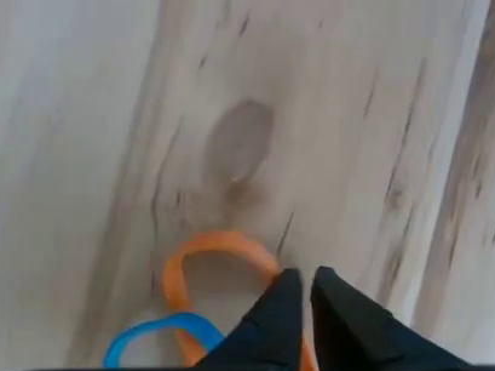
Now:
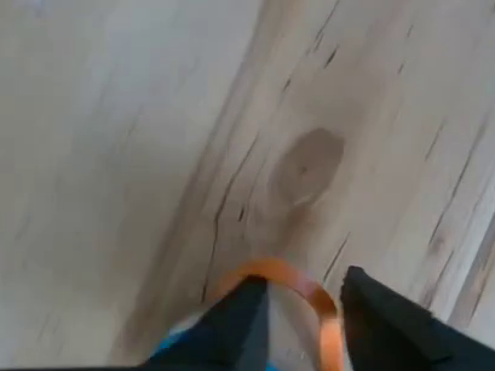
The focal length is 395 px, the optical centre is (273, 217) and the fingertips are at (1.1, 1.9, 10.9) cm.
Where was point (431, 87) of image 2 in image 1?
[357, 39]
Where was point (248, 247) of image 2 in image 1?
[191, 231]
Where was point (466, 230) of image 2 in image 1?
[425, 178]
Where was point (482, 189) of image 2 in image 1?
[434, 134]
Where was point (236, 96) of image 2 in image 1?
[152, 82]
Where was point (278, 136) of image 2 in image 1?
[203, 115]
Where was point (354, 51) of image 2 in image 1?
[266, 17]
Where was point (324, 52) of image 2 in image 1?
[235, 23]
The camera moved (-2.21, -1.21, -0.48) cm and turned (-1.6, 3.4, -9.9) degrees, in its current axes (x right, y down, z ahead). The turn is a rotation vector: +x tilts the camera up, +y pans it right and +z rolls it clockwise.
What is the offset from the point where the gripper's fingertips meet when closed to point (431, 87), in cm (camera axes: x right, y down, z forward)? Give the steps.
Match in image 1: (357, 39)
Lens distortion: small
Without the rotation = (357, 39) rotated by (1.6, -3.4, 9.9) degrees = (364, 43)
Parallax in x = 364 - 431 = -67 px
Pixels from centre = 364 - 273 = 91 px
Depth = (focal length * move right - pixels from centre * move ahead) / parallax = (395 * (-2.21) - 91 * (-0.48)) / (-67) = (-872.95 - (-43.68)) / (-67) = -829.27 / (-67) = 12.4 cm
Right of the camera = (x - centre x) * depth / focal length = (431 - 273) * 12.4 / 395 = 5.0 cm
Down from the camera = (y - centre y) * depth / focal length = (87 - 217) * 12.4 / 395 = -4.1 cm
From the fingertips = (right, down, depth) - fingertips = (5.0, -4.1, 12.4) - (1.1, 1.9, 10.9) = (3.9, -6.0, 1.5) cm
Is that point where the fingertips would close? no
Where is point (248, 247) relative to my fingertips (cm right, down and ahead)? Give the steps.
Match in image 1: (191, 231)
Lens distortion: small
Without the rotation = (191, 231) rotated by (1.6, -3.4, 9.9) degrees = (166, 204)
Parallax in x = 166 - 248 = -82 px
Pixels from centre = 166 - 273 = -107 px
Depth = (focal length * move right - pixels from centre * move ahead) / parallax = (395 * (-2.21) - (-107) * (-0.48)) / (-82) = (-872.95 - 51.36) / (-82) = -924.31 / (-82) = 11.3 cm
Right of the camera = (x - centre x) * depth / focal length = (248 - 273) * 11.3 / 395 = -0.7 cm
Down from the camera = (y - centre y) * depth / focal length = (247 - 217) * 11.3 / 395 = 0.9 cm
From the fingertips = (right, down, depth) - fingertips = (-0.7, 0.9, 11.3) - (1.1, 1.9, 10.9) = (-1.8, -1.0, 0.4) cm
Is that point where the fingertips would close? maybe
